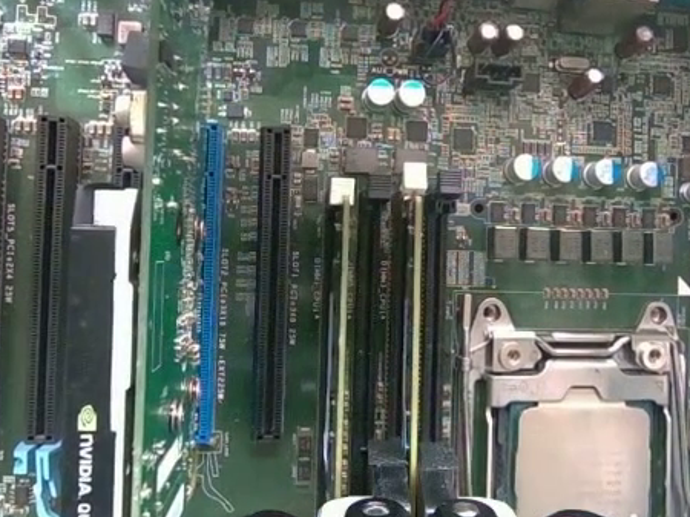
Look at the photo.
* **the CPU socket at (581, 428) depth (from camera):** 18.4 centimetres.
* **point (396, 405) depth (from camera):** 18.3 centimetres.
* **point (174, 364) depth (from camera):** 13.5 centimetres.
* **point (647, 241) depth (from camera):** 18.9 centimetres.
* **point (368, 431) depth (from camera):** 18.1 centimetres.
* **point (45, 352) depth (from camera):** 17.3 centimetres.
